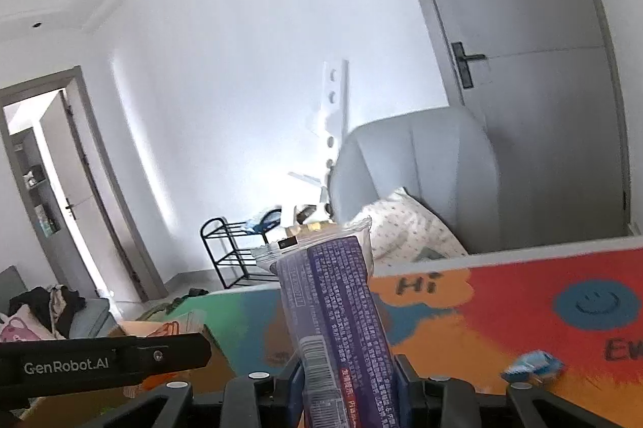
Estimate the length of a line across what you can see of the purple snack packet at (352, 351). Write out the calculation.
Physical size ≈ 3.0 cm
Edge pixels: (302, 366), (387, 342)
Size in the image = √((387 − 302)² + (366 − 342)²) = 88 px
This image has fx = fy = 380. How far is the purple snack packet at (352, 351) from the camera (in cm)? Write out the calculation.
Depth = focal length × physical size ÷ size in the image = 380 × 3.0 ÷ 88 = 13.0 cm
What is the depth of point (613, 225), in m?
1.685
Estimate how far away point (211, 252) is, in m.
2.458
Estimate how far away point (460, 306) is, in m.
0.410
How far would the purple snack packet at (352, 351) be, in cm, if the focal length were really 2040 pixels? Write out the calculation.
Depth = focal length × physical size ÷ size in the image = 2040 × 3.0 ÷ 88 = 69.5 cm
